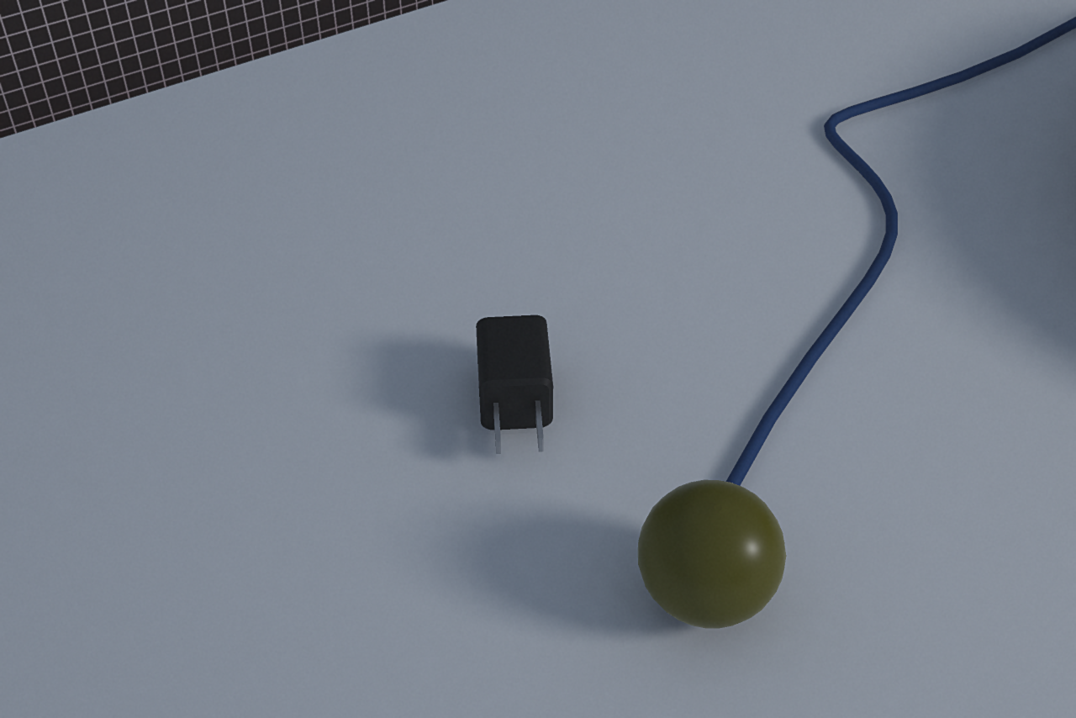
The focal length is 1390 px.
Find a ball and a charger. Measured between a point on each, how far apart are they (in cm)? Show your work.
Ball: pixel (711, 553), depth: about 35.7 cm
Charger: pixel (514, 374), depth: about 41.9 cm
Offset in the image plane: about 6.9 cm
Depth offset = 41.9 - 35.7 = 6.2 cm
Distance = sqrt(offset in the image plane^2 + depth offset^2) = sqrt(6.9^2 + 6.2^2) = 9.3 cm
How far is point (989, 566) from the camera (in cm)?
39.8
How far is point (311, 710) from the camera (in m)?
0.366
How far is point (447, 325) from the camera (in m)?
0.466
